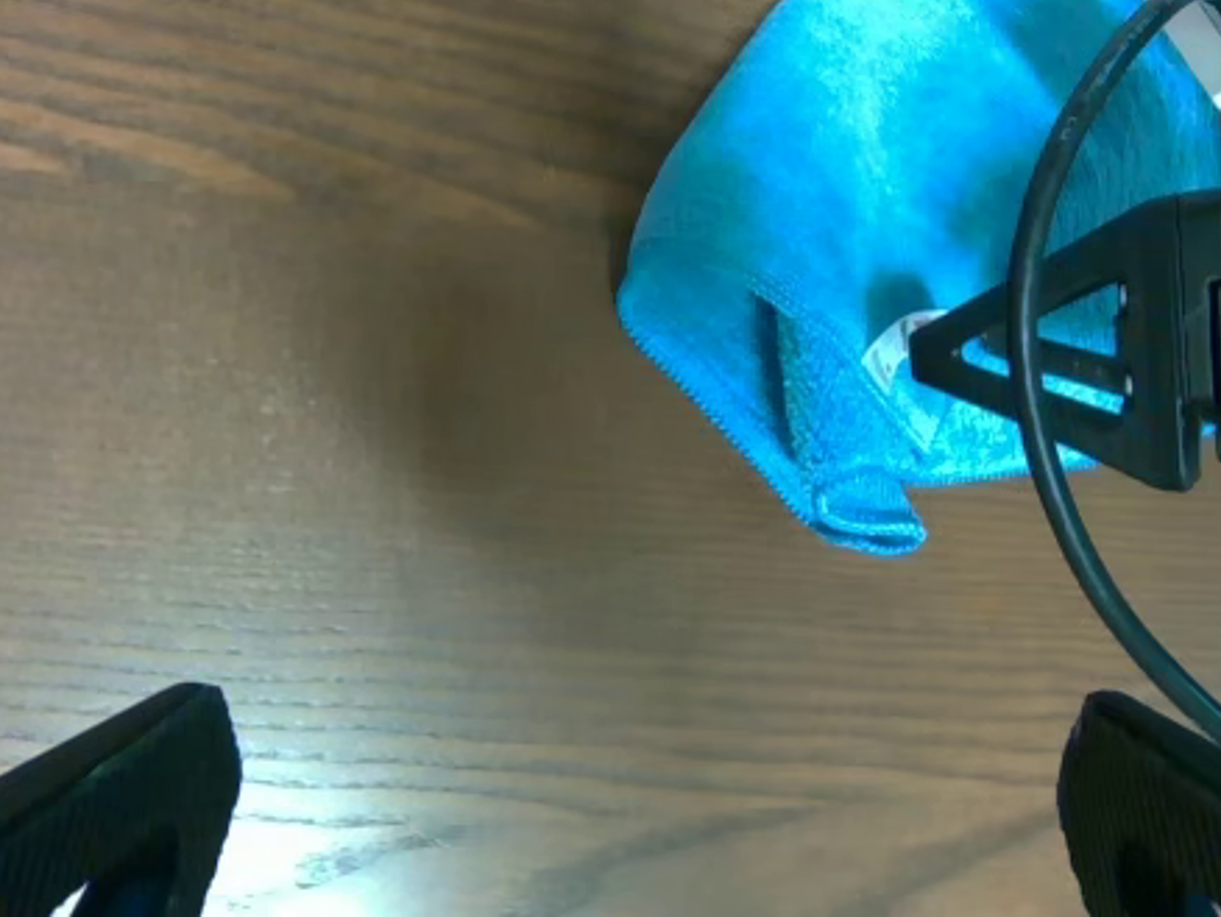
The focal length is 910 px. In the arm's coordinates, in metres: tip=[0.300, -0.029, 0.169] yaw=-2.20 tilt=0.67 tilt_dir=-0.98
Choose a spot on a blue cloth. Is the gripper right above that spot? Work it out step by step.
Blue cloth: pixel (834, 202)
Where the gripper would land: (476, 627)
Error right in the picture ≈ 0.104 m
Error up in the picture ≈ 0.131 m
Picture right, in the arm's axes = (cos(yaw), sin(yaw)) = (cos(-2.20), sin(-2.20)) = (-0.589, -0.808)
Picture up, in the arm's axes = (-sin(yaw), cos(yaw)) = (0.808, -0.589)
Move = error right × picture right + error up × picture up = 0.104 × (-0.589, -0.808) + 0.131 × (0.808, -0.589) = (0.045, -0.161) m
Goal = tip + move = (0.300, -0.029) + (0.045, -0.161) = (0.345, -0.190) m
Length of the move = √(0.045² + (-0.161)²) = 0.167 m
Lined up (within 0.02 m)? 0.167 ≥ 0.02, so no
